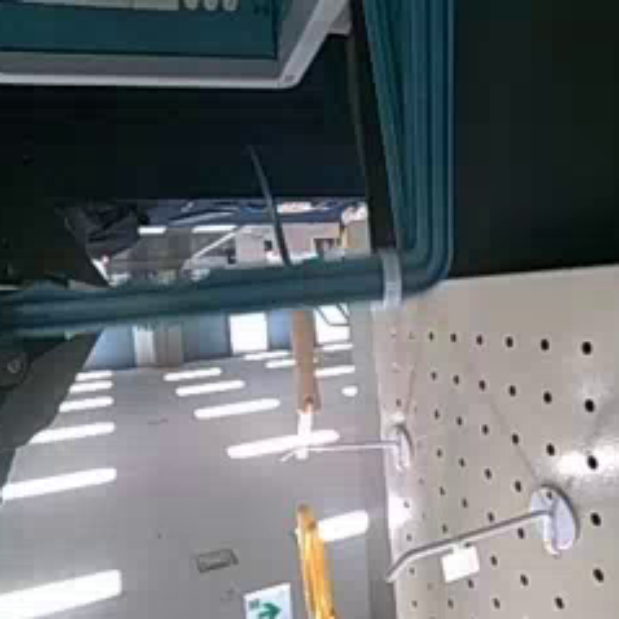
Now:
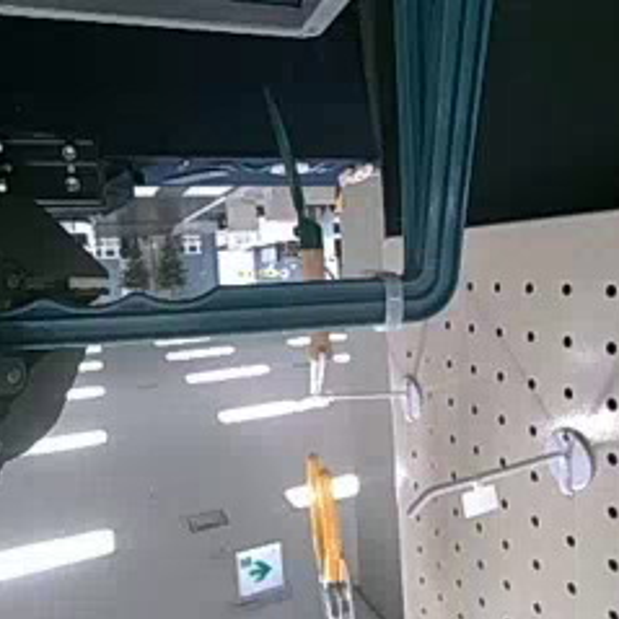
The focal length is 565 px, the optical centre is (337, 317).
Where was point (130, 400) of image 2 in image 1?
[140, 435]
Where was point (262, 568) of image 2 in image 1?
[271, 610]
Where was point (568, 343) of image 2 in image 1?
[548, 399]
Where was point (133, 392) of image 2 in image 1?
[143, 427]
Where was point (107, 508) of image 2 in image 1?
[110, 550]
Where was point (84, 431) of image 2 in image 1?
[94, 468]
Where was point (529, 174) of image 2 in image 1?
[508, 227]
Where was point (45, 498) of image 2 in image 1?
[51, 539]
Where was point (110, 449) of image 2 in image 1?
[118, 487]
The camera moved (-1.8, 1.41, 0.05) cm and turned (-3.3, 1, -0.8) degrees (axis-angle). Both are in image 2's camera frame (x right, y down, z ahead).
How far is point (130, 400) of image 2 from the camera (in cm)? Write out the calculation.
Match in image 1: (140, 435)
Lens distortion: small
Corrected for the turn = (140, 435) rotated by (3.3, -1, 0.8) degrees = (130, 399)
Shift in y = 399 - 400 = -1 px, too small to triangulate
Estimated depth: about 392.7 cm
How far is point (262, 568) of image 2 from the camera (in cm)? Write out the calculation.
Match in image 1: (271, 610)
Lens distortion: small
Corrected for the turn = (271, 610) rotated by (3.3, -1, 0.8) degrees = (259, 569)
Shift in x = 259 - 262 = -3 px, too small to triangulate
Estimated depth: about 303.2 cm
